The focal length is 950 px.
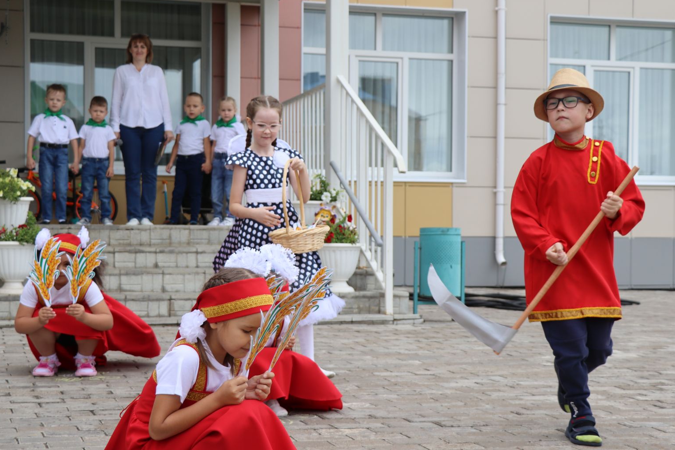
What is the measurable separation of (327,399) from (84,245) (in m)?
1.82

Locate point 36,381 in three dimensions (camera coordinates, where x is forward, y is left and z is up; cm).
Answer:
(561, 180, -93)

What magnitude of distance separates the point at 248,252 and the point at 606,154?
6.15ft

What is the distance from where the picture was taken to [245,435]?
10.2ft

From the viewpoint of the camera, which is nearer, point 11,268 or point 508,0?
point 11,268

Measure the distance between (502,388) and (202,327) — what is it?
2905mm

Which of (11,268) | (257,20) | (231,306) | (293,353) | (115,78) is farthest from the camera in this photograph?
(257,20)

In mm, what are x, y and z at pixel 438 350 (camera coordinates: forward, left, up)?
(7288, -774, -965)

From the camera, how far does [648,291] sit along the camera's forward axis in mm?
13732

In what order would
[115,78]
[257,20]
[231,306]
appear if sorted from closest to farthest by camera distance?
[231,306] → [115,78] → [257,20]

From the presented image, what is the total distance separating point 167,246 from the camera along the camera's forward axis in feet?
32.1

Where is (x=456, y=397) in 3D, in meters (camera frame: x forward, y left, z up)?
(5.36, -0.67, -0.97)

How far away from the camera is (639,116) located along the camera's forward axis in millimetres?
14435

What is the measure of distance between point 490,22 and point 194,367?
10.9 meters

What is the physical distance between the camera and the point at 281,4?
495 inches

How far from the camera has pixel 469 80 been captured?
13.3 meters

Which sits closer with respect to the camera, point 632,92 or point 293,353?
point 293,353

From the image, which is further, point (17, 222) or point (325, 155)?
point (325, 155)

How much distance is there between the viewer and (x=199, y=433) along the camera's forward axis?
313 cm

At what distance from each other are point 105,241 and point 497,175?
5.97 m

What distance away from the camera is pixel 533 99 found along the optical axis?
1329 cm

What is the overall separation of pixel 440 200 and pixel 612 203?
8852 millimetres

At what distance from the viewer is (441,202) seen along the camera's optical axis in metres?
13.0
